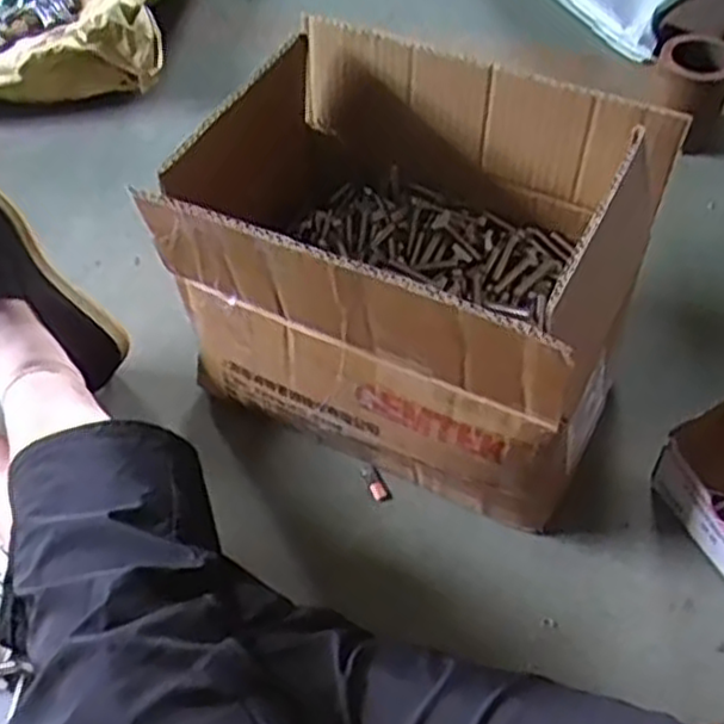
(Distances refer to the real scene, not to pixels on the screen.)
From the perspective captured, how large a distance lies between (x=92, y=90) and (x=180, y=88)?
11.3 centimetres

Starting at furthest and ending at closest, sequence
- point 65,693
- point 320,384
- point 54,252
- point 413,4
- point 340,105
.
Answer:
point 413,4 > point 54,252 > point 340,105 > point 320,384 > point 65,693

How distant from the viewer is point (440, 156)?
74.0 cm

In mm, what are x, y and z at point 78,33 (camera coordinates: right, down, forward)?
(-344, -397, 1027)

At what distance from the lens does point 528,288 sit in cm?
72.7

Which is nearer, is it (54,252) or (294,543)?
(294,543)

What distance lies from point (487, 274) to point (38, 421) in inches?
15.29

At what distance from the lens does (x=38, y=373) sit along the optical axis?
696 millimetres

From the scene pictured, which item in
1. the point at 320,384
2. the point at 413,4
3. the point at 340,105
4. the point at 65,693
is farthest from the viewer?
the point at 413,4

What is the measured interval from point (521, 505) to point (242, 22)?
790mm

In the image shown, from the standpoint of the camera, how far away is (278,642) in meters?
0.495

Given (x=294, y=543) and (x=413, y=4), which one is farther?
(x=413, y=4)

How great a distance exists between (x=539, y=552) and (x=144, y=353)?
0.467m

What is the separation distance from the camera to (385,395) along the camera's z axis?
0.647m

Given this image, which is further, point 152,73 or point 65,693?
point 152,73

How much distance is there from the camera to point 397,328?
56.6cm

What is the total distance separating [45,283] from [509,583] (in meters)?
0.482

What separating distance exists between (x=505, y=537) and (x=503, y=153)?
0.321 m

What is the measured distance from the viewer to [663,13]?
974 millimetres

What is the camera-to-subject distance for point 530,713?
427 millimetres

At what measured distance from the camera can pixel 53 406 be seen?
0.677 m

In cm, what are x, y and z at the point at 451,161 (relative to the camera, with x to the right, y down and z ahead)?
(7.8, -17.6, 73.8)

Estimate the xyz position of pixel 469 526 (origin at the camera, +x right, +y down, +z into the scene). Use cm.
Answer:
(9.1, 14.0, 71.6)
